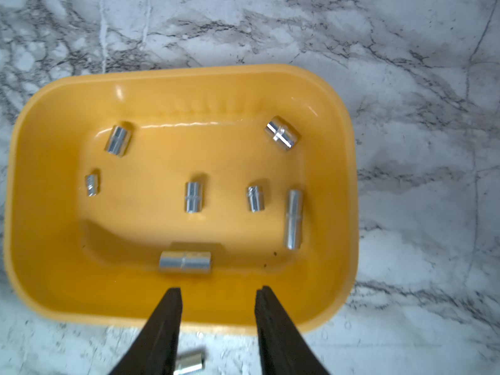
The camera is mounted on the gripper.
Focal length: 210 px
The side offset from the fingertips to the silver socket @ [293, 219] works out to 63 mm right.
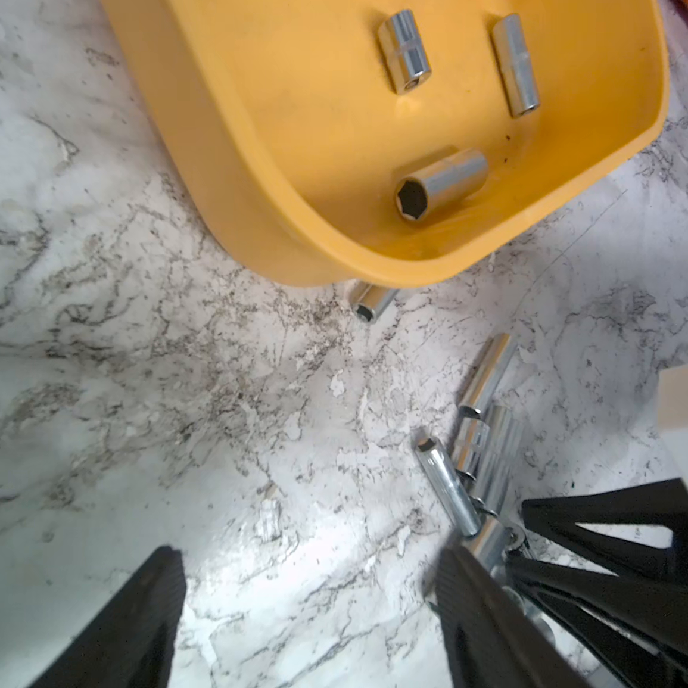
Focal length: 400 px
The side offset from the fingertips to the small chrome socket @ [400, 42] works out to 42 mm right.
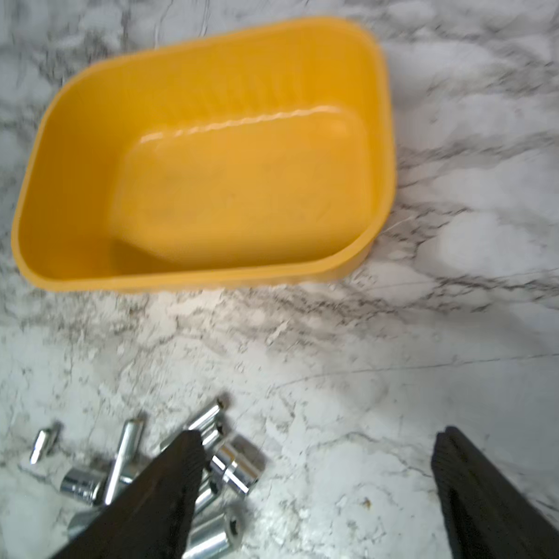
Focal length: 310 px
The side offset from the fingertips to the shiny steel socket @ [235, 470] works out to 56 mm left.
